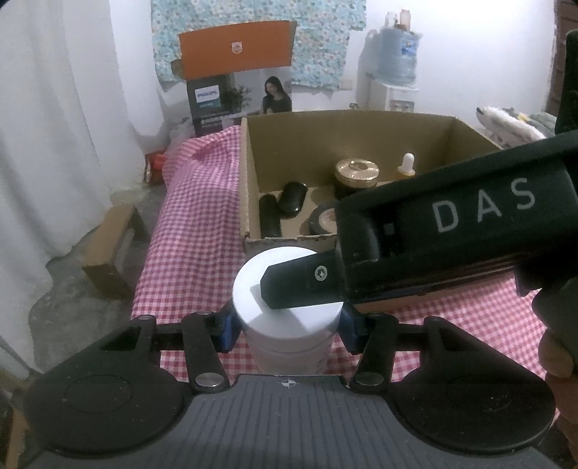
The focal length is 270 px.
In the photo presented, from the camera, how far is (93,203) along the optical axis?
3.289 ft

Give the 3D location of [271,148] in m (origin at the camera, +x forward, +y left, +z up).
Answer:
(0.321, 0.022, 0.110)

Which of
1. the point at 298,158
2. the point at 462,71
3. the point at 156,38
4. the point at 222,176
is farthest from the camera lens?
the point at 462,71

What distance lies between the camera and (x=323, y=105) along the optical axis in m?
1.660

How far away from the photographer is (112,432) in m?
0.036

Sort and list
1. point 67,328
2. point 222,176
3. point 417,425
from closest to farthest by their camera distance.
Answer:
point 417,425, point 222,176, point 67,328

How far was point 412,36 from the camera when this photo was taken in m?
1.167

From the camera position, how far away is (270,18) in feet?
3.981

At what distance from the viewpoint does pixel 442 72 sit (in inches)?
58.58

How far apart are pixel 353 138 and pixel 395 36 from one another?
148.8 cm

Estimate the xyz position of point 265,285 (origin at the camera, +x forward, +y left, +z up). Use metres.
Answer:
(0.107, 0.010, -0.019)

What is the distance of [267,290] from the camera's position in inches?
4.17

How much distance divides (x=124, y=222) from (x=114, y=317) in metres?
0.315

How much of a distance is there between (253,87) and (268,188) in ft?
2.691

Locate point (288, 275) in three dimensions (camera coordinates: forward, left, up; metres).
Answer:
(0.094, 0.001, -0.013)

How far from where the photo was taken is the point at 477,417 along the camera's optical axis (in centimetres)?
3.9

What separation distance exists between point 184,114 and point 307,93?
2.672 ft

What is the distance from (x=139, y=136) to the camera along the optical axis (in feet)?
3.754

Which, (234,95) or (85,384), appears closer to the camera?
(85,384)

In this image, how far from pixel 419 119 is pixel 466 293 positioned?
233 mm

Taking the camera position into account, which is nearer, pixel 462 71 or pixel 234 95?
pixel 234 95

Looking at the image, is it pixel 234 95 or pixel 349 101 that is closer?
pixel 234 95

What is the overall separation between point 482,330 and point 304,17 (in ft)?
5.738
